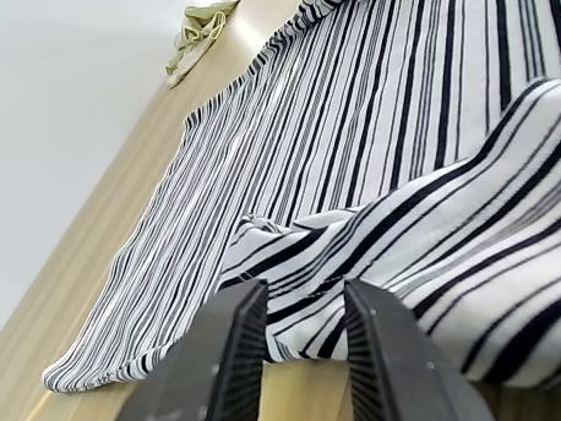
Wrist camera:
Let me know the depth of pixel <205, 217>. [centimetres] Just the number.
28.3
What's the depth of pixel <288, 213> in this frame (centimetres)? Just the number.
20.0
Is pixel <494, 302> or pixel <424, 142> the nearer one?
pixel <494, 302>
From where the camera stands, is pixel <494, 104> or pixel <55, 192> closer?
pixel <494, 104>
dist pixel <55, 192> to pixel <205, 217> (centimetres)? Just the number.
50.7
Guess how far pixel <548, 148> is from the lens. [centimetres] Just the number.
10.2
